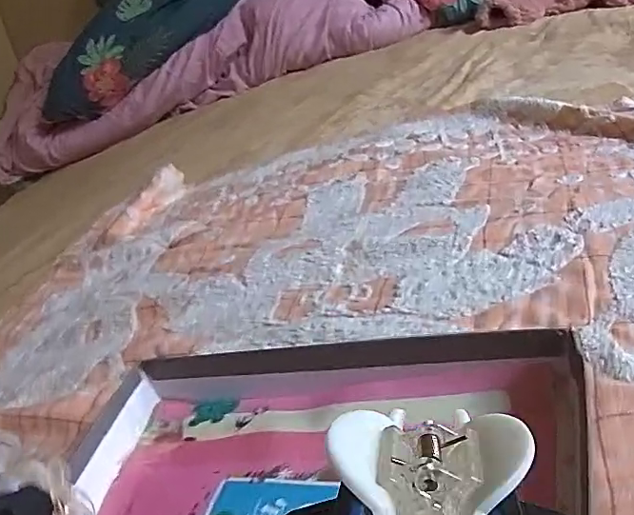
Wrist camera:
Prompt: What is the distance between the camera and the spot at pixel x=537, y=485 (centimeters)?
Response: Around 24.8 cm.

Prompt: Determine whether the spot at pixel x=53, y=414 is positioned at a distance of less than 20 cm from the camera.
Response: No.

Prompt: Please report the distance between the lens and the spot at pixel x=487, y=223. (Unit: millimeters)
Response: 481 mm.

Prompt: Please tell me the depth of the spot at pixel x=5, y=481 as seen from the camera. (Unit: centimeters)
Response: Somewhere near 21.0 cm.

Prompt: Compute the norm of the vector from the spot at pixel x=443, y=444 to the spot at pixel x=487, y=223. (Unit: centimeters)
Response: approx 39.4 cm

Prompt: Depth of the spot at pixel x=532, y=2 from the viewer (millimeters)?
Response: It's roughly 1202 mm from the lens.

